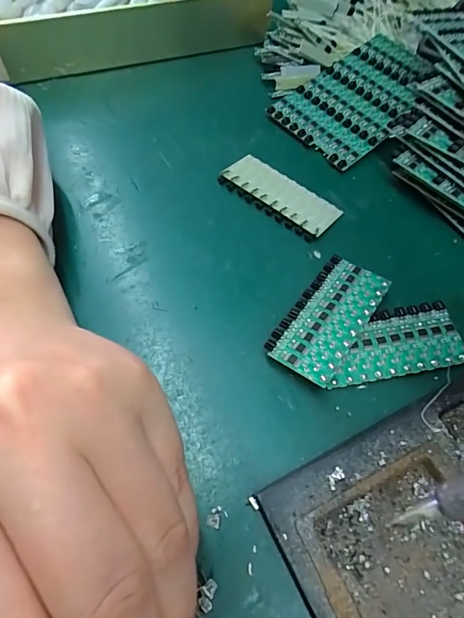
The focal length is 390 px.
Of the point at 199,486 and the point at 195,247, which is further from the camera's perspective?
the point at 195,247

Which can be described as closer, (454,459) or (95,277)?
(454,459)

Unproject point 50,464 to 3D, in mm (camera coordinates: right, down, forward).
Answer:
(-41, 35, 88)

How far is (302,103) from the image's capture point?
0.983 ft

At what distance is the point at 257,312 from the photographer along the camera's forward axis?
218 millimetres

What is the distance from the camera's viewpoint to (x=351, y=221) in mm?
255

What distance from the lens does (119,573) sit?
0.283 ft

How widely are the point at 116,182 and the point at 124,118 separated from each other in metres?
0.07

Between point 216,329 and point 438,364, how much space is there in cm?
11.9

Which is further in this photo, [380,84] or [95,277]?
[380,84]

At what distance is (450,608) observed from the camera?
156 millimetres

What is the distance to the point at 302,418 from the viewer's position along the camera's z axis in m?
0.19

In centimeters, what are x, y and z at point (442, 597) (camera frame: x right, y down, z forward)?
(8.4, 11.6, 15.8)

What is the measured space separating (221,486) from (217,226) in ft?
0.50

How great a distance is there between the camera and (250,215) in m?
0.26

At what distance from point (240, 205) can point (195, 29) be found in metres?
0.18

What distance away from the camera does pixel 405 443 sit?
0.18 m

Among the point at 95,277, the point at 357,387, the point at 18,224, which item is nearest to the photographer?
the point at 18,224

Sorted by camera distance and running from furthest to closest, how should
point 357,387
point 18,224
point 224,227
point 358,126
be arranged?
point 358,126 → point 224,227 → point 357,387 → point 18,224

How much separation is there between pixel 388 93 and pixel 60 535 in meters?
0.35

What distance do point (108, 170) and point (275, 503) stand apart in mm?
230

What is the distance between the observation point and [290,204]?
25.6 centimetres

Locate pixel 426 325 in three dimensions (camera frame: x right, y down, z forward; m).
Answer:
(0.108, 0.009, 0.217)
